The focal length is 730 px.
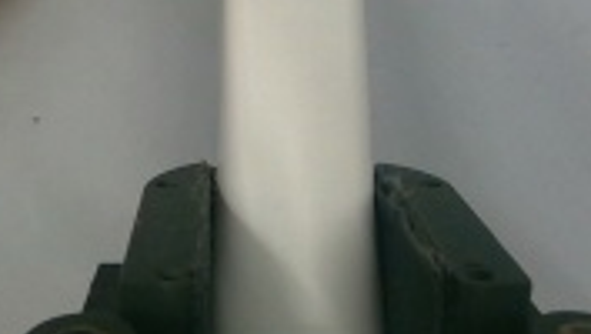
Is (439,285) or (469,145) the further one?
(469,145)

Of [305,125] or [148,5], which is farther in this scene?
[148,5]

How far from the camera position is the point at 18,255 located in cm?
12.9

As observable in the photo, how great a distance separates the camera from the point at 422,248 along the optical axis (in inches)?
3.17

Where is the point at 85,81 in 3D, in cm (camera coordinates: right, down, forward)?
(-3.9, -1.6, 13.3)

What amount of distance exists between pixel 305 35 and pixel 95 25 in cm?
5.6

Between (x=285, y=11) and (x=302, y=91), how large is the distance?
1.1 cm

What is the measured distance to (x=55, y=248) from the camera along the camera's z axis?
0.130 meters

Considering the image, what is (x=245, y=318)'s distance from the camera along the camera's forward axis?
0.088 m

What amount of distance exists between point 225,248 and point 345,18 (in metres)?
0.033

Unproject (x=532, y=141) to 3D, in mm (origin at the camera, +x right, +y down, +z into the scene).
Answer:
(42, -4, 136)

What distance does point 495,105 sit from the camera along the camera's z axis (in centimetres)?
13.6

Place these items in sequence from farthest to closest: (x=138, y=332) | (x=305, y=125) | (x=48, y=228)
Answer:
(x=48, y=228), (x=305, y=125), (x=138, y=332)

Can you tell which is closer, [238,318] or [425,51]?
[238,318]

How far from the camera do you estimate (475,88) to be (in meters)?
0.136

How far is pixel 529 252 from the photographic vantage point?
0.134m

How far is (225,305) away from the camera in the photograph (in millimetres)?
89

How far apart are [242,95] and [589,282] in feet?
0.254

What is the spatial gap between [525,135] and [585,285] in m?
0.029

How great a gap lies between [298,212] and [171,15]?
0.198ft

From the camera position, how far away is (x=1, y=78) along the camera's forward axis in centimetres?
13.2

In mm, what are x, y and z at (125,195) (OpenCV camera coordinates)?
(-32, 5, 131)

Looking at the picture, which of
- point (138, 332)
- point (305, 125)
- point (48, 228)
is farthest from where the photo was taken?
point (48, 228)
